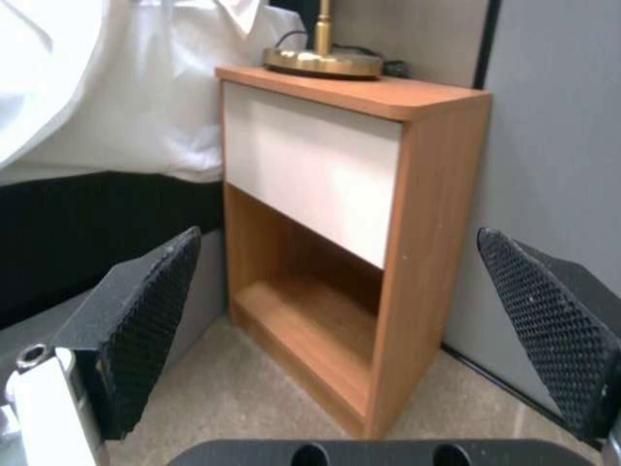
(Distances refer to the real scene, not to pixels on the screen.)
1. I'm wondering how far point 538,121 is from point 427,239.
258 mm
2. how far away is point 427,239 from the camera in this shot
484 mm
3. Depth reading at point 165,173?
555 mm
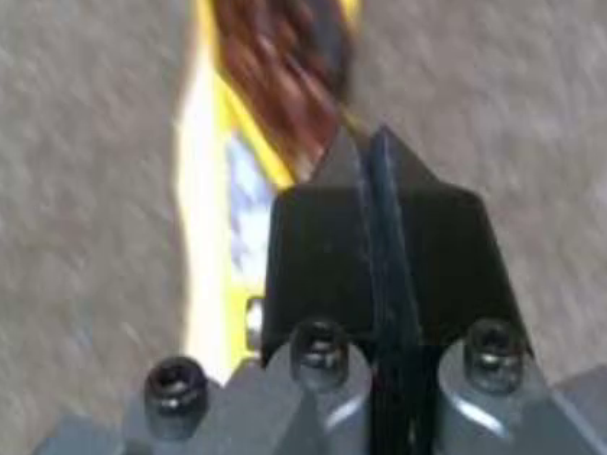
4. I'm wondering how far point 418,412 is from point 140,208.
120 mm
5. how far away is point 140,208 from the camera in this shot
203 mm
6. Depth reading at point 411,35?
228 mm
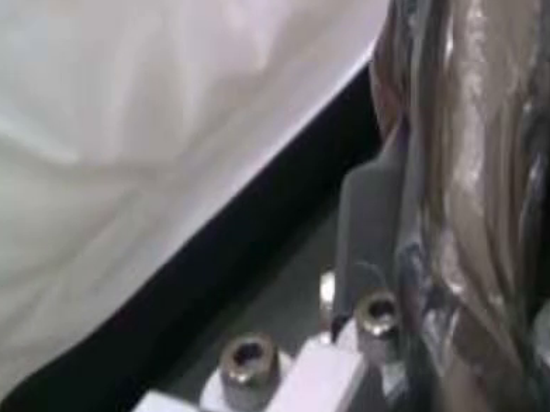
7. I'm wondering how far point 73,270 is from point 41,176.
46 mm
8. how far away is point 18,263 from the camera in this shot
303 mm
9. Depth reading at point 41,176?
291 mm
